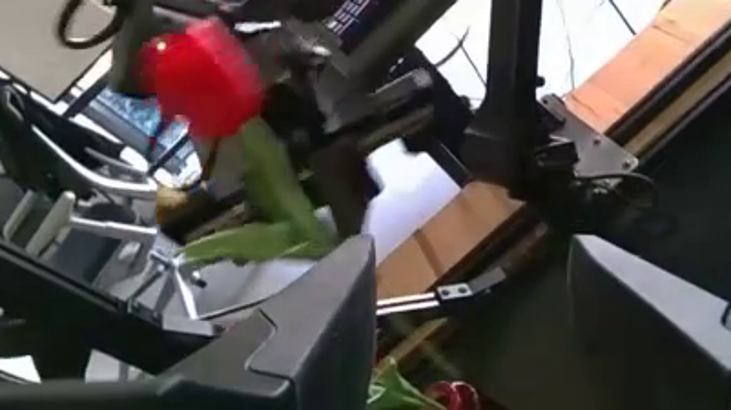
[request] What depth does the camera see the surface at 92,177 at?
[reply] 2317mm.
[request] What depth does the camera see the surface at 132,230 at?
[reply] 2349mm.
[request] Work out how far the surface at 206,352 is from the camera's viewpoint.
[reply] 66mm.
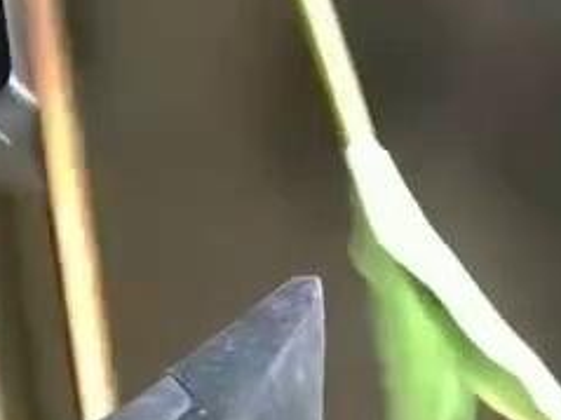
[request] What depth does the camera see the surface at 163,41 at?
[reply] 174mm.
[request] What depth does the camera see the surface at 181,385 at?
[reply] 73mm.
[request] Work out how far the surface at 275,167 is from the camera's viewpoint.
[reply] 179mm.
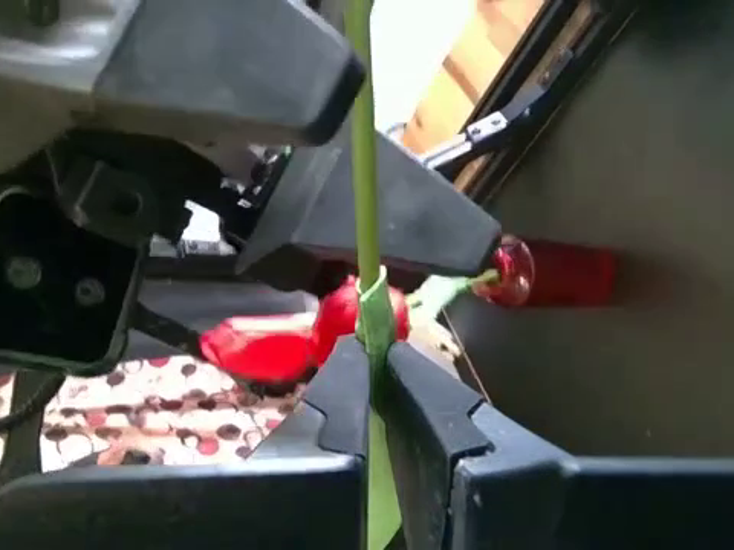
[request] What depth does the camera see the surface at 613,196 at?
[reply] 420mm.
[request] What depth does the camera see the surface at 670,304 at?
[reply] 380mm.
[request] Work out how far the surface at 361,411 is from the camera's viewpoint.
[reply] 71mm.
